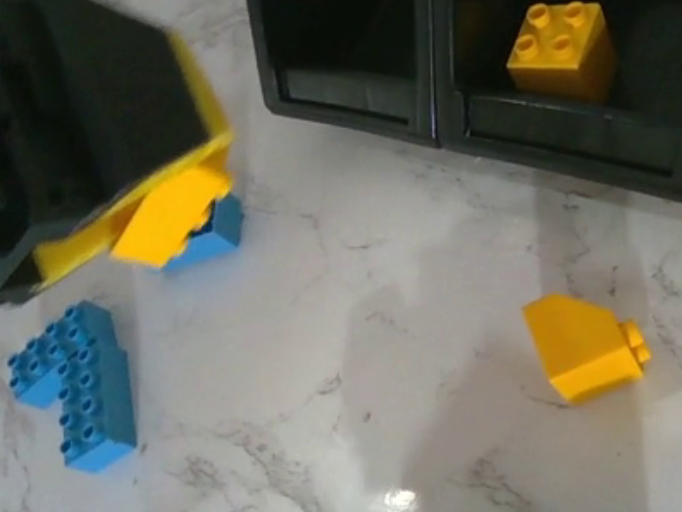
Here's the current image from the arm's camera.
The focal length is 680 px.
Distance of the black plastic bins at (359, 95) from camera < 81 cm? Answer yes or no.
Yes.
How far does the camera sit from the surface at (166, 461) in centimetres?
34.6
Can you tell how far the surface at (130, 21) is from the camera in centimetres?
19.7
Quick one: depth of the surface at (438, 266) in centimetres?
30.9
